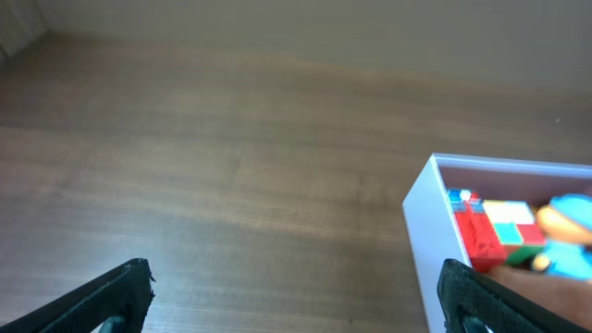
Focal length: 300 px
I'm aiming for the blue cap: left or right from here?

right

Along the line the hand is pointing, how far ahead of the fingertips does the blue cap lie?

0.182 m

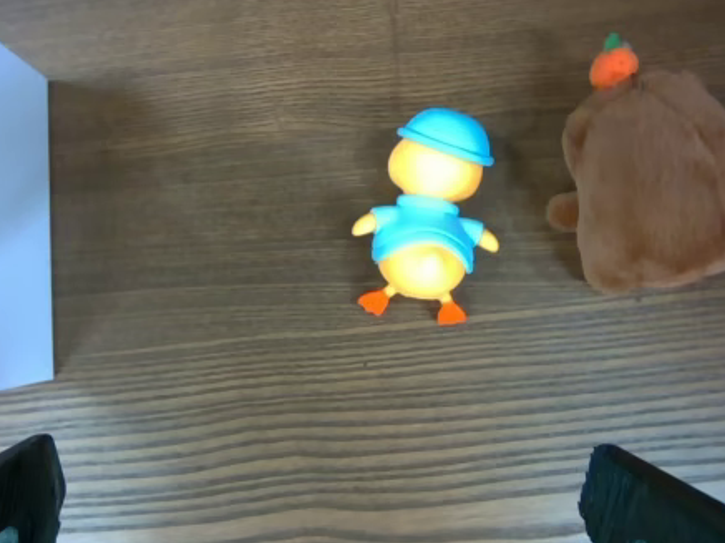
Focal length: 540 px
I'm aiming for the brown plush: left or right from here?

right

Along the line the hand is pointing, how far ahead of the fingertips does the blue cap lie?

0.213 m

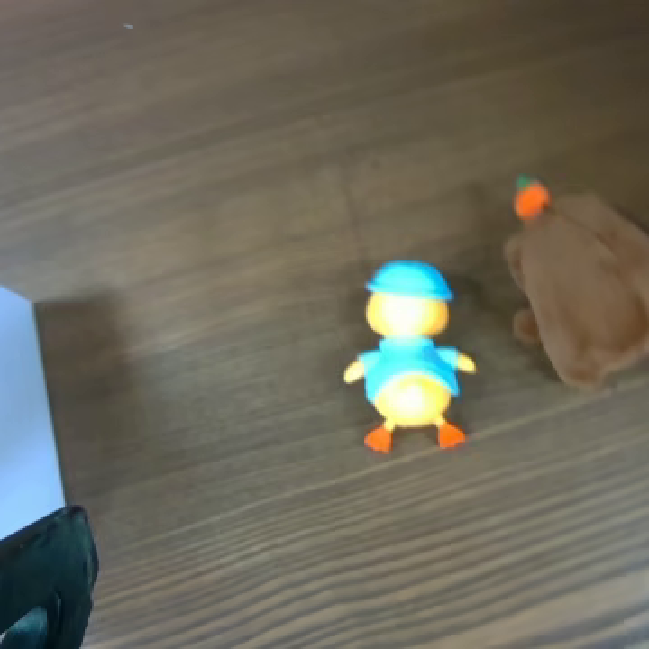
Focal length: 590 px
I'm aiming for the brown plush: left or right from here?

right

Along the line the hand is pointing, how far ahead of the fingertips does the brown plush lie?

0.225 m

